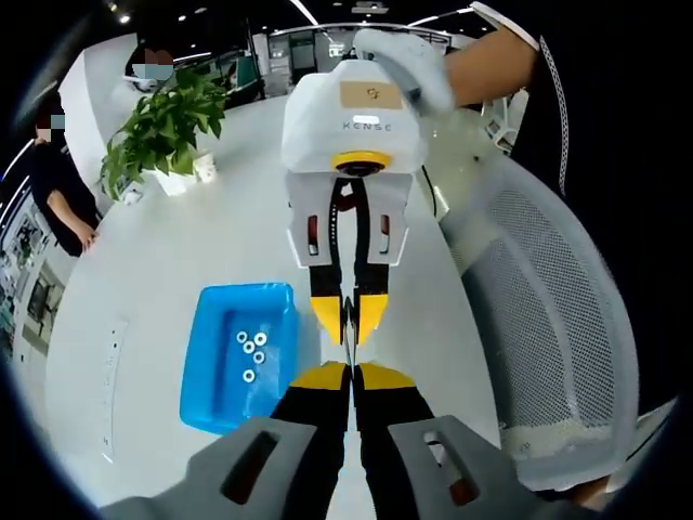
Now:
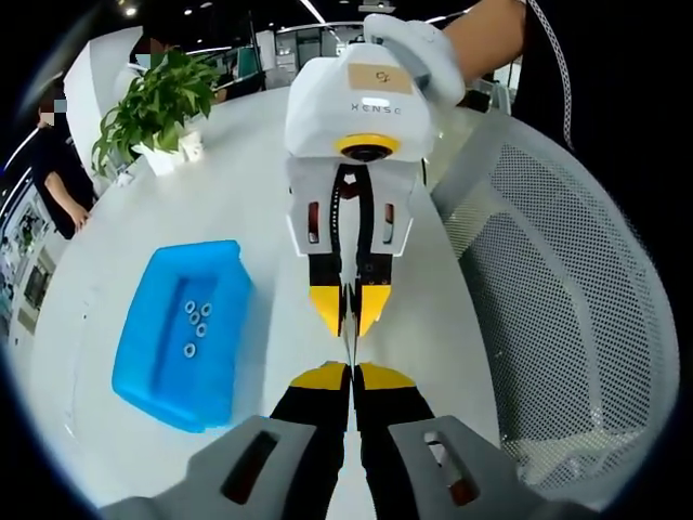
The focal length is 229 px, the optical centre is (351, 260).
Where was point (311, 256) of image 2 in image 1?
moved
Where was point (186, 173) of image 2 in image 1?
[199, 194]
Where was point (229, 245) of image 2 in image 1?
[281, 285]
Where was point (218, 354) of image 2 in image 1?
[288, 378]
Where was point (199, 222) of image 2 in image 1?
[231, 253]
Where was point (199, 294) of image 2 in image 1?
[250, 325]
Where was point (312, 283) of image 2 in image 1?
moved
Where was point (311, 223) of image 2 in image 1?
moved
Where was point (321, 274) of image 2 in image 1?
moved
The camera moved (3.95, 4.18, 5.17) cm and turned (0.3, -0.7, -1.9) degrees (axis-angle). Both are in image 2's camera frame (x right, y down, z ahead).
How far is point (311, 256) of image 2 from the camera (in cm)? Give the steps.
Same point in image 1: it moved, so can't triangulate
Depth by eye ≈ 14.8 cm
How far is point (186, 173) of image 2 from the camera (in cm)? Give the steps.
Same point in image 1: (199, 194)
Lens distortion: too large to triangulate
Depth by eye ≈ 41.1 cm
